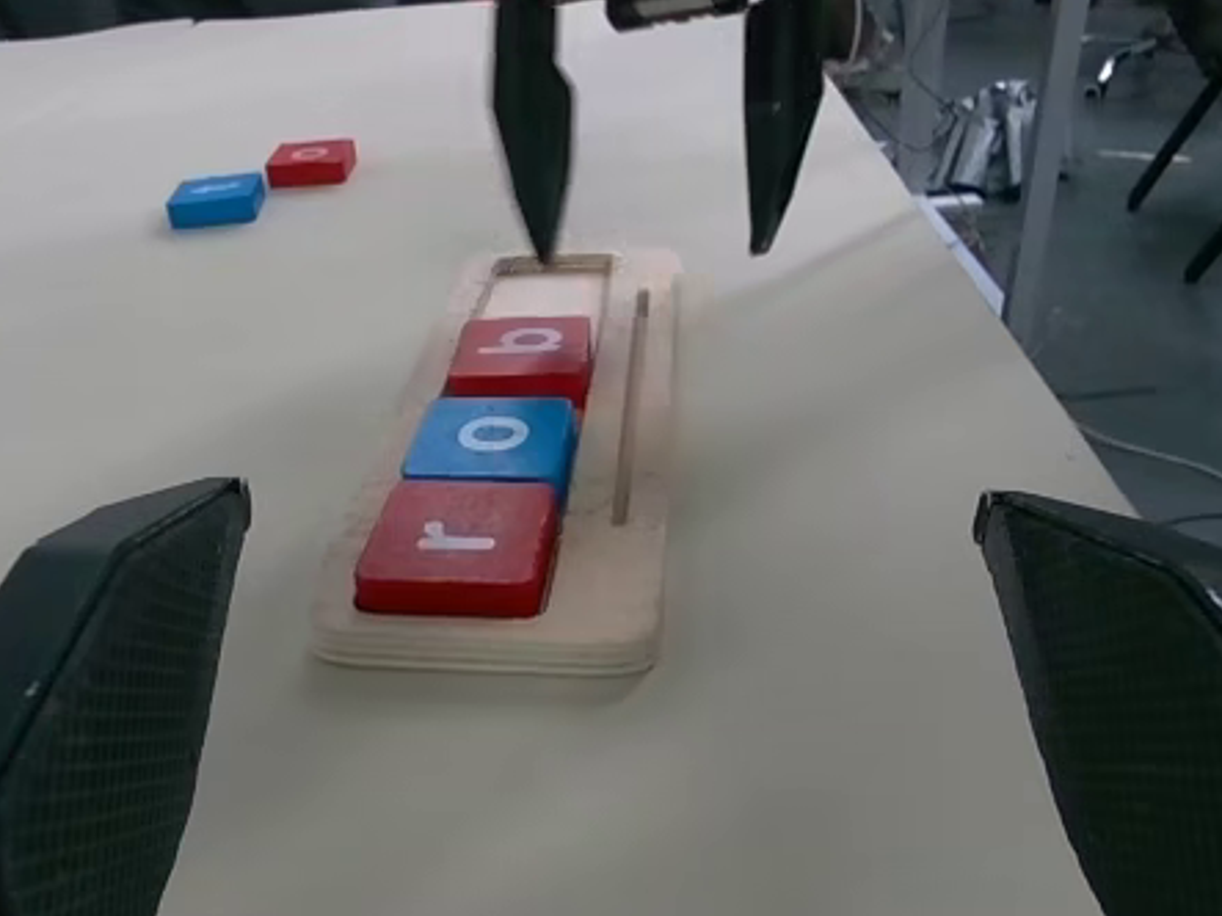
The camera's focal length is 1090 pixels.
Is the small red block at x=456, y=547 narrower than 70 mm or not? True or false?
true

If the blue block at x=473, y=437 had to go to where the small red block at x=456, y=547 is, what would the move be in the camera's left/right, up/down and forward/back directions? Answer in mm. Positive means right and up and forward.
(-1, -19, -30)

